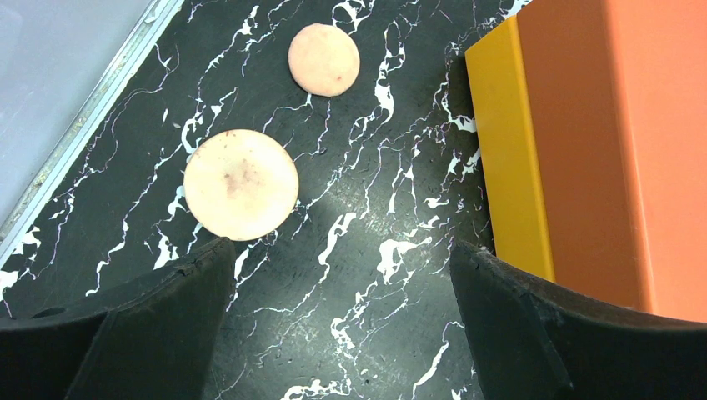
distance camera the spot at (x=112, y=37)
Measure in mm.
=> Around 273mm
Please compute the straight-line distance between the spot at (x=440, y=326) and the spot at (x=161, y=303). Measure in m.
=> Around 0.289m
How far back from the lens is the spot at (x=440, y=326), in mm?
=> Around 331mm
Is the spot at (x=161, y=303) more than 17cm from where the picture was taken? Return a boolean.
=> False
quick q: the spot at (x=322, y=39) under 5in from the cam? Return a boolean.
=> False
